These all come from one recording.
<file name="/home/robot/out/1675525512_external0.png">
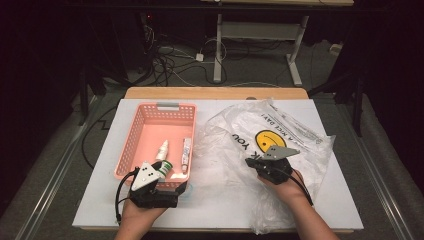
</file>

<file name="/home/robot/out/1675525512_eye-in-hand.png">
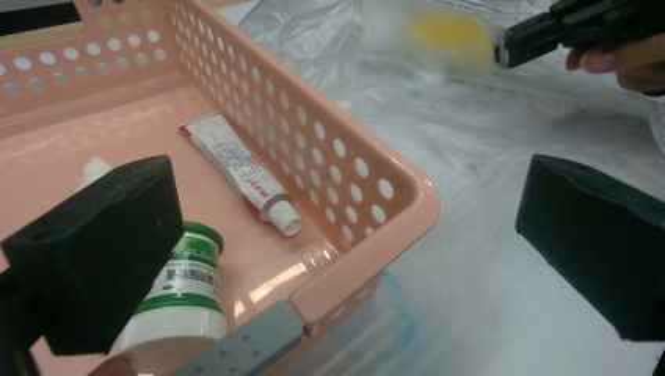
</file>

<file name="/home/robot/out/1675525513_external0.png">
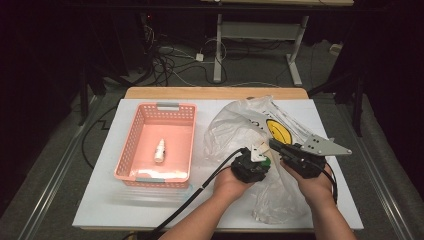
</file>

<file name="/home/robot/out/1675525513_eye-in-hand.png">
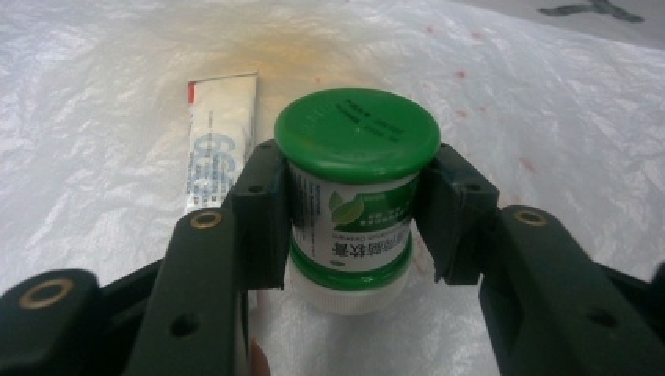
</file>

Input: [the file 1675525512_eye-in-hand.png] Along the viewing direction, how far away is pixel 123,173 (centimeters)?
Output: about 7.3 cm
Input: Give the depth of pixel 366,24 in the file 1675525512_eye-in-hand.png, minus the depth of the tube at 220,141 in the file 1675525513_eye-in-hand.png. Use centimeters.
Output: 26.6 cm
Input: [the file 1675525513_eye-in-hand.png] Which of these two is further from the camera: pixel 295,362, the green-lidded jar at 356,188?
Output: pixel 295,362
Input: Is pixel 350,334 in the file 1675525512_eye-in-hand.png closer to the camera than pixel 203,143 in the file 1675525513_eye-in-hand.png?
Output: no
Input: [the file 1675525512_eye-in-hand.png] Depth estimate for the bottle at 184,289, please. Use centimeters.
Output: about 13.9 cm
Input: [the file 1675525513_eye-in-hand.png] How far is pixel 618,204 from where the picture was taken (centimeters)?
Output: about 13.5 cm
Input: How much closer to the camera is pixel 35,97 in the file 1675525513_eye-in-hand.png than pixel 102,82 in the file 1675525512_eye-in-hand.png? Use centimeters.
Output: 11.4 cm
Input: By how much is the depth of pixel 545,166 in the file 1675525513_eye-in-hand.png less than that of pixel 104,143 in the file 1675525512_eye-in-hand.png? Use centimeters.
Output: 9.9 cm
